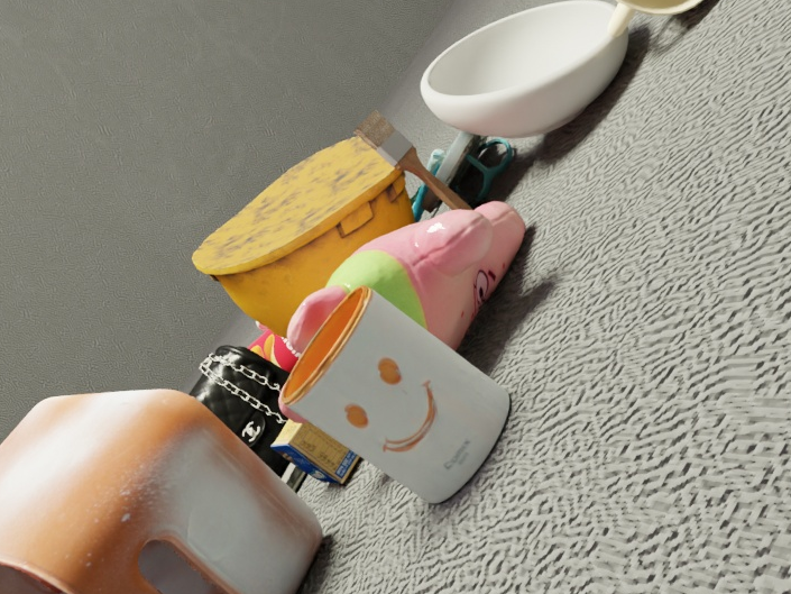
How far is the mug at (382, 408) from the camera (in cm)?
59.1
